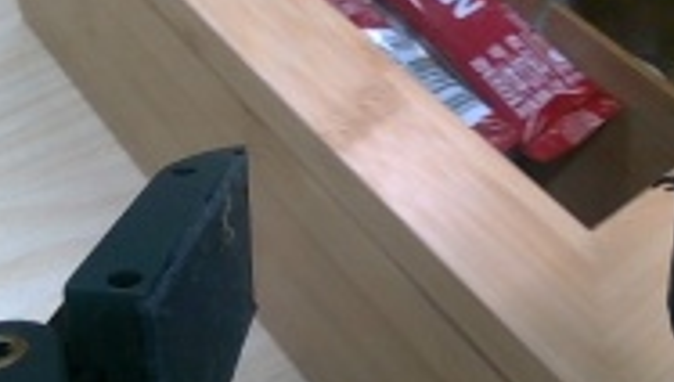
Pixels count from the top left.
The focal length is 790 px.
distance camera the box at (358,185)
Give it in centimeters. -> 13.1 cm
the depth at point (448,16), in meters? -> 0.185 m
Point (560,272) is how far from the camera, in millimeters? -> 119 mm
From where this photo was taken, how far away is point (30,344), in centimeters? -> 7.3 cm
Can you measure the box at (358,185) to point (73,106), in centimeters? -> 15.2 cm
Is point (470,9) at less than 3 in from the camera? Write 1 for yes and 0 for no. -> 0
